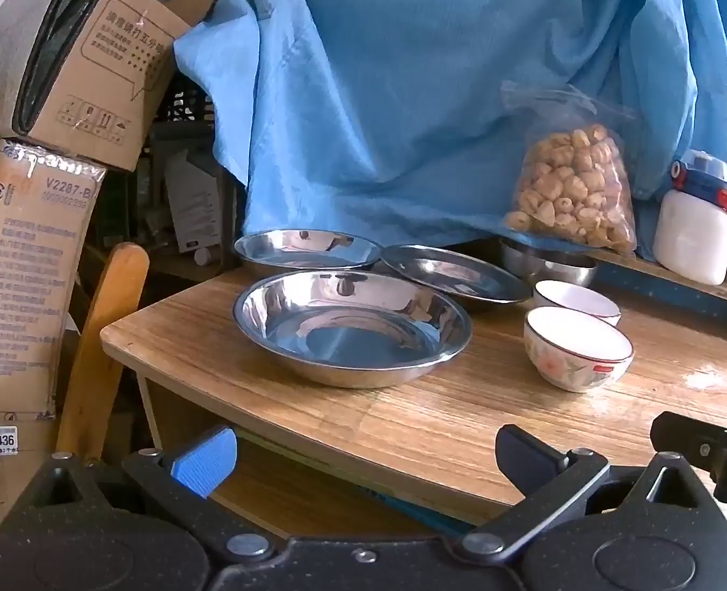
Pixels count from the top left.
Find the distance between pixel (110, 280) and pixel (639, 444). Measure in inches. 18.2 in
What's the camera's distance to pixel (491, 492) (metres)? 0.166 m
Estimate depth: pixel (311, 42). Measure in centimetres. 41.3 cm
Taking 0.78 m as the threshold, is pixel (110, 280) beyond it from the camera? Nope
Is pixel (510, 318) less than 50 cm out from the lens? Yep
